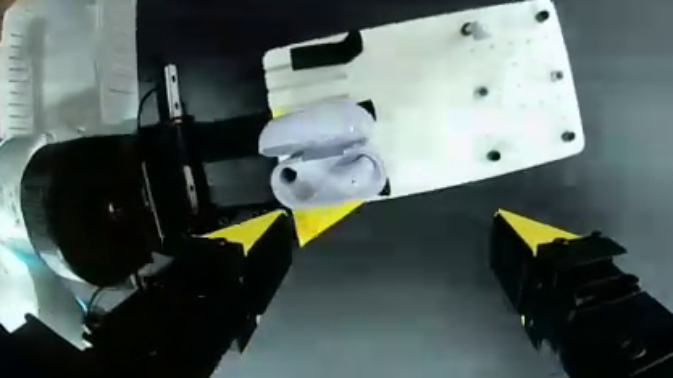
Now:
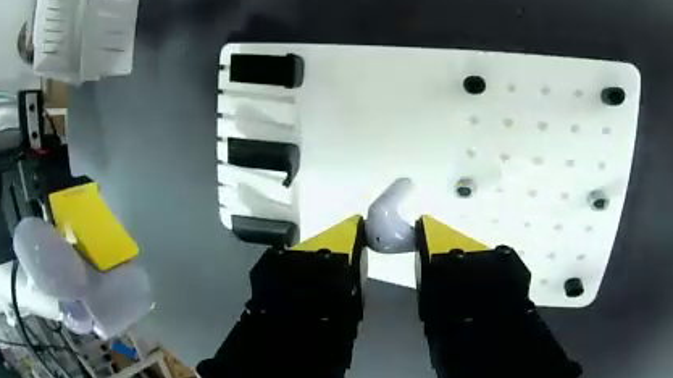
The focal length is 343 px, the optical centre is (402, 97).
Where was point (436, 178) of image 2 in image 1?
[464, 90]
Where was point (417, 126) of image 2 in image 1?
[440, 64]
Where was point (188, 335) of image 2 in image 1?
[256, 370]
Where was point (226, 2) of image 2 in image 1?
[254, 21]
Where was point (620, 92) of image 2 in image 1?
[545, 13]
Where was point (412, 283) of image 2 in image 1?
[468, 176]
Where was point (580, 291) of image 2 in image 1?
[572, 137]
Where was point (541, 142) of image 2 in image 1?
[513, 53]
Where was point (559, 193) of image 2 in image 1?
[533, 81]
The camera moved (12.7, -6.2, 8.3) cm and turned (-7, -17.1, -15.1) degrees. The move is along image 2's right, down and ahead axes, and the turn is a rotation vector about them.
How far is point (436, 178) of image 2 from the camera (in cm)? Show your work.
Match in image 1: (464, 90)
Lens distortion: small
Without the rotation = (464, 90) rotated by (7, 17.1, 15.1) degrees = (585, 78)
Shift in x = 585 - 436 = 149 px
Pixels from centre = 585 - 402 = 183 px
Depth = (focal length · move right - pixels from centre · move ahead) / shift = (343 · 12.7 - 183 · 8.3) / 149 = (4356.1 - 1518.9) / 149 = 2837.2 / 149 = 19.0 cm
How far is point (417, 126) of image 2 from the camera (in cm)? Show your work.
Match in image 1: (440, 64)
Lens distortion: small
Without the rotation = (440, 64) rotated by (7, 17.1, 15.1) degrees = (566, 43)
Shift in x = 566 - 417 = 149 px
Pixels from centre = 566 - 402 = 164 px
Depth = (focal length · move right - pixels from centre · move ahead) / shift = (343 · 12.7 - 164 · 8.3) / 149 = (4356.1 - 1361.2) / 149 = 2994.9 / 149 = 20.1 cm
